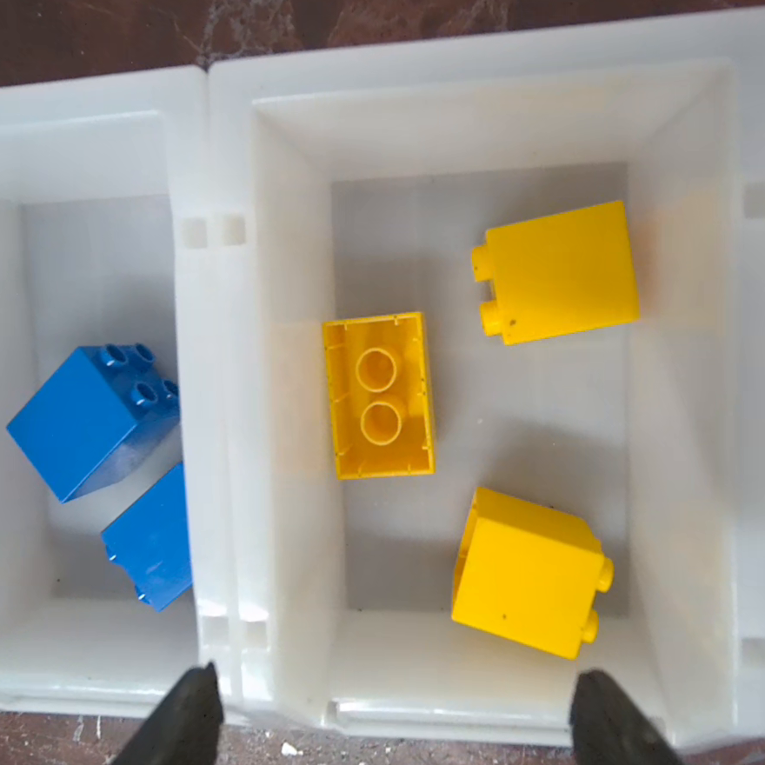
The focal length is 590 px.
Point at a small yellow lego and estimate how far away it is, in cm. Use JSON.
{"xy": [534, 568], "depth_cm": 17.4}
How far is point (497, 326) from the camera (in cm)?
17.1
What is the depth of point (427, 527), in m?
0.211
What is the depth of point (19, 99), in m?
0.139
